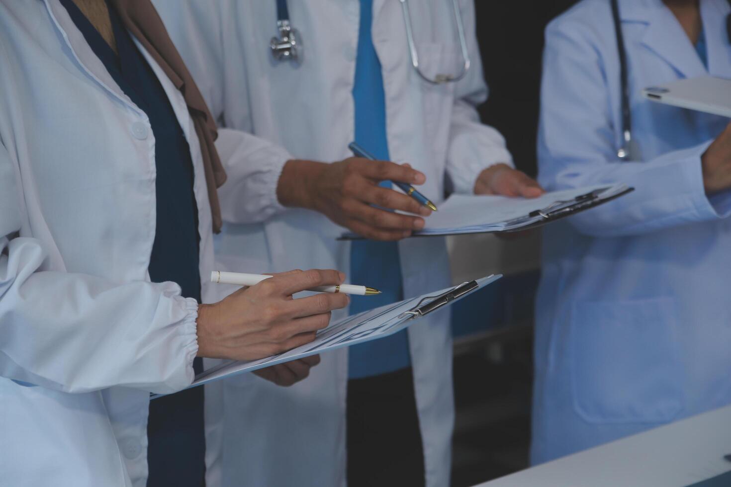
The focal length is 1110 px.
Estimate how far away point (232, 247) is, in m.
1.344
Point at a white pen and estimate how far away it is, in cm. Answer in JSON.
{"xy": [259, 278], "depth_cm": 96.7}
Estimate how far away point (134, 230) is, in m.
0.993
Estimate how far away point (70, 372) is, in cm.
91.6
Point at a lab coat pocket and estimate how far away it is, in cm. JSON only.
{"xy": [626, 362], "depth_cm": 139.5}
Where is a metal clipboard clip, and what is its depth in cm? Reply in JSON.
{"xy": [441, 299], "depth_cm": 91.1}
